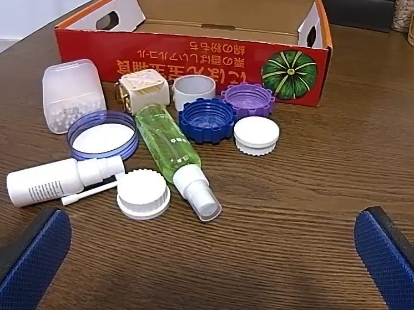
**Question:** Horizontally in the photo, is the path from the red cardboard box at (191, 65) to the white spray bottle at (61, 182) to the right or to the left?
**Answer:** Left

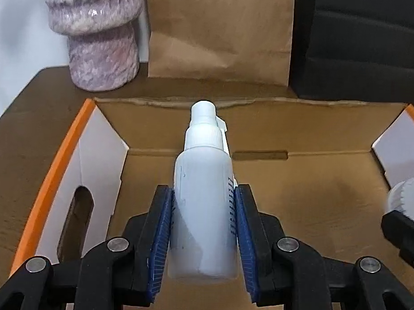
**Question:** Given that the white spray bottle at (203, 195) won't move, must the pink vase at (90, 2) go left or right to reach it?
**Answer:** Right

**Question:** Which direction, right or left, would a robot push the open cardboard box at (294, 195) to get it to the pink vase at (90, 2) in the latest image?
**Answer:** Left

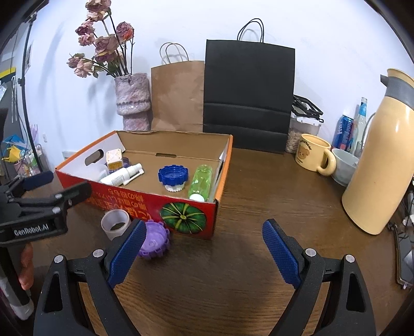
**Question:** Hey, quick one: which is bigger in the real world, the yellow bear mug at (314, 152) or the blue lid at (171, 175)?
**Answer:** The yellow bear mug

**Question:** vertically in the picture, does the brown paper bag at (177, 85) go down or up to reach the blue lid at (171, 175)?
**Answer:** Down

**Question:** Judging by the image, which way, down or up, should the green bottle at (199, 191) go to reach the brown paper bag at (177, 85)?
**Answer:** Up

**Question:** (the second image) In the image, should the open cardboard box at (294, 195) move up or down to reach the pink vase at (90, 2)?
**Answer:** Up

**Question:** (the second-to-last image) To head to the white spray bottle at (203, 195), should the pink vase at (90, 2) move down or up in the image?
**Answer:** Down

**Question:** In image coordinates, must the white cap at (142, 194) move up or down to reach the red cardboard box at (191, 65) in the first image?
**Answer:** Up

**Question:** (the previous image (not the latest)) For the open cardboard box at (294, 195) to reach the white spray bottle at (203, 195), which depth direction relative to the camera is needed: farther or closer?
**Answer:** Closer

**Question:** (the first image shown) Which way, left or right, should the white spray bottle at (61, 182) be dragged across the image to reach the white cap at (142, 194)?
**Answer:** Right

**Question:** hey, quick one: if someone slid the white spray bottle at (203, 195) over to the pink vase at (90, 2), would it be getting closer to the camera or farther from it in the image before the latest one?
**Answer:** Farther

